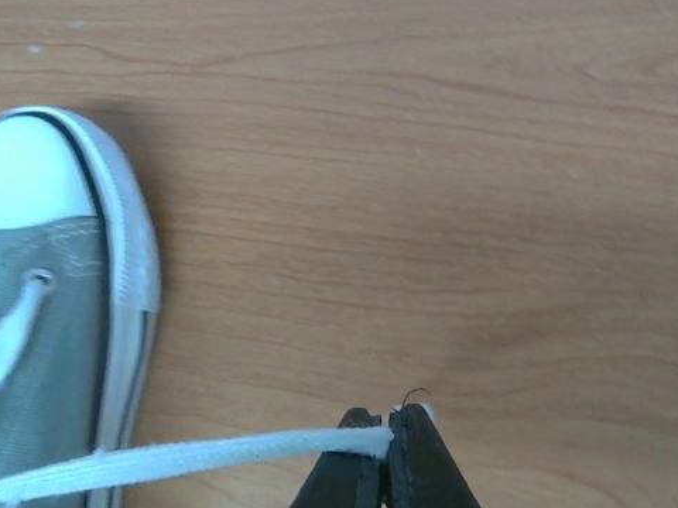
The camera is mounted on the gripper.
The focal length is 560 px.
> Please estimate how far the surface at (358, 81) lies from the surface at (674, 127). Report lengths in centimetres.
Roughly 12.6 centimetres.
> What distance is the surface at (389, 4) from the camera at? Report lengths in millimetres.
Somewhere near 239 millimetres.
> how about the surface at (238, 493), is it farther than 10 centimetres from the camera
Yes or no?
yes
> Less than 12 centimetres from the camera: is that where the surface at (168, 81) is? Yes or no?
no
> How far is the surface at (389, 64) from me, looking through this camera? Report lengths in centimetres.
23.1 centimetres.
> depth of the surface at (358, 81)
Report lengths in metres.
0.232 metres or so.
